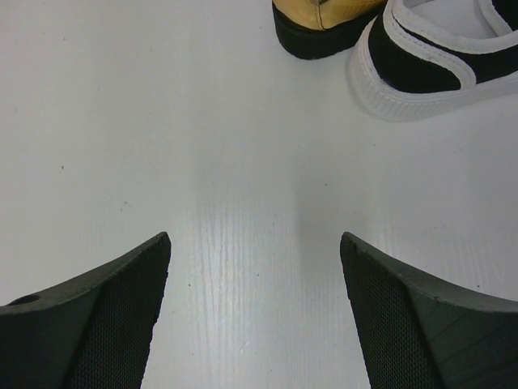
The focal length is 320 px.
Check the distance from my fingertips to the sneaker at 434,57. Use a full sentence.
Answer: From the fingertips, the distance to the sneaker at 434,57 comes to 14.5 cm.
